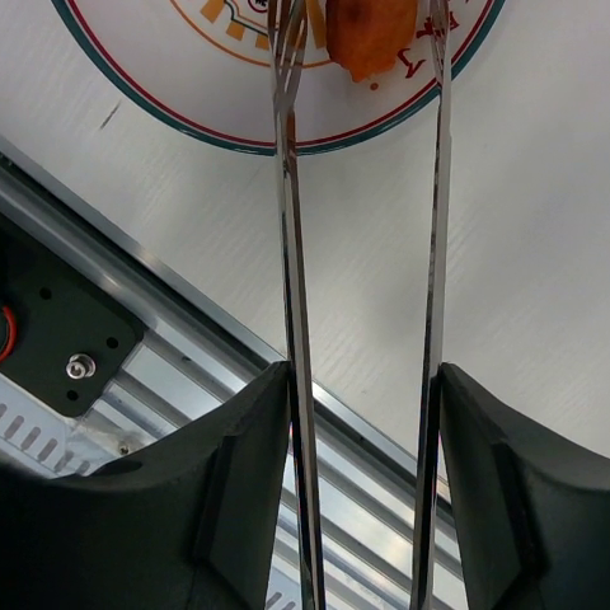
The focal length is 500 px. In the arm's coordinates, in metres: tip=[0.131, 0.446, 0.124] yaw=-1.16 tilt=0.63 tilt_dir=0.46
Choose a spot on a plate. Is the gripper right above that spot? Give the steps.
Plate: at (188, 60)
Where the gripper would land: (373, 297)
Offset right in the image: about -0.081 m
Offset up in the image: about 0.110 m
Image right, in the arm's axes = (cos(yaw), sin(yaw)) = (cos(-1.16), sin(-1.16)) = (0.399, -0.917)
Image up, in the arm's axes = (-sin(yaw), cos(yaw)) = (0.917, 0.399)
Move = offset right * image right + offset up * image up = -0.081 * (0.399, -0.917) + 0.110 * (0.917, 0.399) = (0.069, 0.118) m
Goal = tip + move = (0.131, 0.446) + (0.069, 0.118) = (0.200, 0.564) m
Length of the move = sqrt(0.069^2 + 0.118^2) = 0.137 m
Lined up (within 0.02 m)? 0.137 >= 0.02, so no
